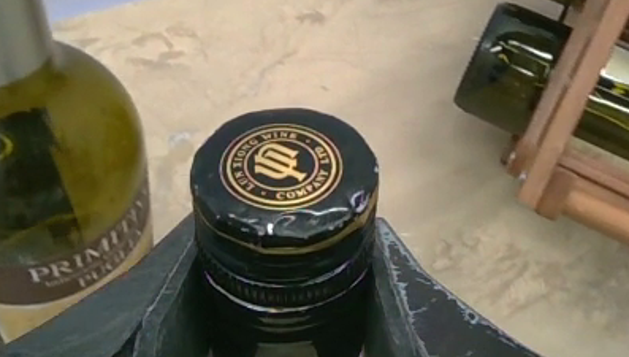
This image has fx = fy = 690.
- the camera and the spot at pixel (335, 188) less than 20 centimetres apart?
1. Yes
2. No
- 1. Yes
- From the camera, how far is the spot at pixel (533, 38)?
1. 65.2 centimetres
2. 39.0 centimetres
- 2. 39.0 centimetres
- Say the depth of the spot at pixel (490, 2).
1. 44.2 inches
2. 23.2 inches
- 2. 23.2 inches
